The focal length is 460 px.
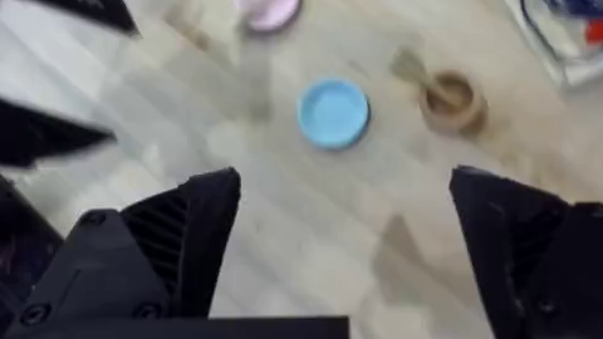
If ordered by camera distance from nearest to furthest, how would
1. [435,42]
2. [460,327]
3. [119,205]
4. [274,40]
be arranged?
[460,327] < [435,42] < [274,40] < [119,205]

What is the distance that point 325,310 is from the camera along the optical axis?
49.0 centimetres

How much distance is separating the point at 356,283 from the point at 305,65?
9.77 inches

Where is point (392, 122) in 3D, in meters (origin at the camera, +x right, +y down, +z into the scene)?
(0.099, -0.051, 0.490)

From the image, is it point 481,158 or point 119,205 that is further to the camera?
point 119,205

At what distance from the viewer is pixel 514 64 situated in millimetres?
460

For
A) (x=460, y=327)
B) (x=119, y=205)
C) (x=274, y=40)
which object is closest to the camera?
(x=460, y=327)

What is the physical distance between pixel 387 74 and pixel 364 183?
0.12 m

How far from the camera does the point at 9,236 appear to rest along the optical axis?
59.7 centimetres

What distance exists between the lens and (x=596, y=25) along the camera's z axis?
1.299 feet

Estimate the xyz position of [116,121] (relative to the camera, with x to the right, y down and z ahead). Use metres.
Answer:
(-0.229, -0.061, 0.591)

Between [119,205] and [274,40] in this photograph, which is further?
[119,205]

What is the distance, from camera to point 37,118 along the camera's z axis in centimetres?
33.6

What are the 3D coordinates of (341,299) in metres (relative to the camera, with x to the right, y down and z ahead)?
(0.042, 0.136, 0.486)

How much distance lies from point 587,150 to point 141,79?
51.5 cm

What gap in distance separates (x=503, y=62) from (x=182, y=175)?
0.38 m

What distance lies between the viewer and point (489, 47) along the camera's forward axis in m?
0.47

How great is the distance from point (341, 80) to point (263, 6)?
0.14 m

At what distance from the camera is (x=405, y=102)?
0.49 meters

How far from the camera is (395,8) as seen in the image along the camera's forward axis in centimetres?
50.4

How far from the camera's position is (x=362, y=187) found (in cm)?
49.2

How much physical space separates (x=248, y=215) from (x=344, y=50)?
0.22 meters
